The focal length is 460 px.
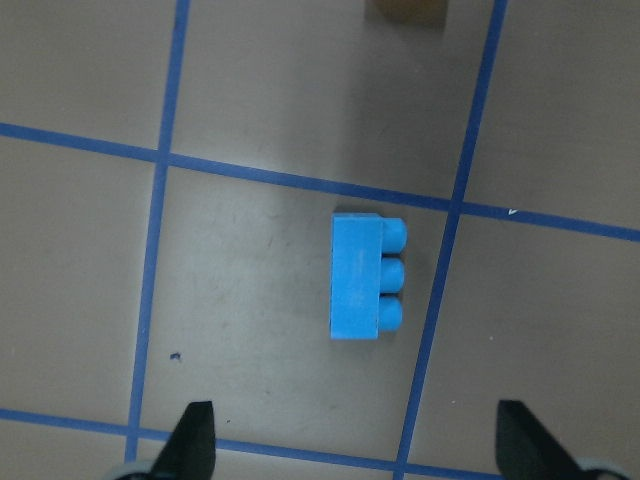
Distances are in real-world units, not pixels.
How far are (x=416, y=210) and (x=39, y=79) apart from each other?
0.312 meters

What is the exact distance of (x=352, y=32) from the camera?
35.4 centimetres

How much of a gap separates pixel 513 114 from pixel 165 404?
1.244 feet

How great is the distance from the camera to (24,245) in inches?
14.89

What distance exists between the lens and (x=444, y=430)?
16.35 inches

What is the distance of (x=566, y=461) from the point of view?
11.1 centimetres

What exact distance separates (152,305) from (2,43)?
23.1 cm

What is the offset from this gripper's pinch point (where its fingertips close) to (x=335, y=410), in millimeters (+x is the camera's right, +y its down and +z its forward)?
(-1, 91, 249)

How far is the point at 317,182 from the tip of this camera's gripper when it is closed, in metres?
0.239

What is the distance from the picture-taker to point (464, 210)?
14.98 inches

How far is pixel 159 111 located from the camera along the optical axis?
362mm

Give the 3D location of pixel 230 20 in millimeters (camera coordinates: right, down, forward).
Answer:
(-70, -168, 351)

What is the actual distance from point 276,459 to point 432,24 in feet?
1.275

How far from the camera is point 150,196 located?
37.3cm

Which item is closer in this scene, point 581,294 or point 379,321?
point 379,321

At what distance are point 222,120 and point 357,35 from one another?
0.123m

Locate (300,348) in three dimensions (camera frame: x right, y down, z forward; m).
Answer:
(-0.019, 0.092, 0.399)

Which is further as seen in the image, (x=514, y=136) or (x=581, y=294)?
(x=581, y=294)

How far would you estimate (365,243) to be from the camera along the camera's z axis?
351mm

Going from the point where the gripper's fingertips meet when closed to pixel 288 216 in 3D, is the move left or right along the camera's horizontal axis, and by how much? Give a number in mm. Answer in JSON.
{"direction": "left", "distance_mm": 40}

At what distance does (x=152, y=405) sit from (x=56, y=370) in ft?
0.285

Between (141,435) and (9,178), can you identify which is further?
(141,435)

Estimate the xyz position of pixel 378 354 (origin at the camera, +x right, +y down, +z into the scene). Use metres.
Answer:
(0.048, 0.097, 0.401)

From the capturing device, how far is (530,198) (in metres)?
0.380

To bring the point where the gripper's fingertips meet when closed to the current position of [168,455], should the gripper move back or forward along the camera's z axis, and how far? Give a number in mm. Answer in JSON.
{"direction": "back", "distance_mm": 47}
